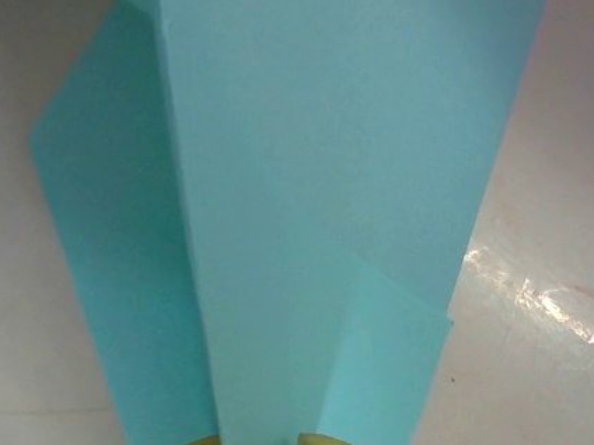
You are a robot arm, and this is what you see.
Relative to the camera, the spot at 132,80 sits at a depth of 0.126 meters.
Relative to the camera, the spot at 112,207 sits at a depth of 0.115 meters.
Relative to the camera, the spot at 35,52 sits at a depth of 0.124 meters.
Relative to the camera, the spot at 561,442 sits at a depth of 0.115 meters.
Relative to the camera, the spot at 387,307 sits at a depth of 0.117 meters.
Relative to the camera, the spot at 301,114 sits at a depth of 0.129 meters.
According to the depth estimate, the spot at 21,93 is 0.121 meters from the camera.
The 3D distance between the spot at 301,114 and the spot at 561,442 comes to 0.091 meters.
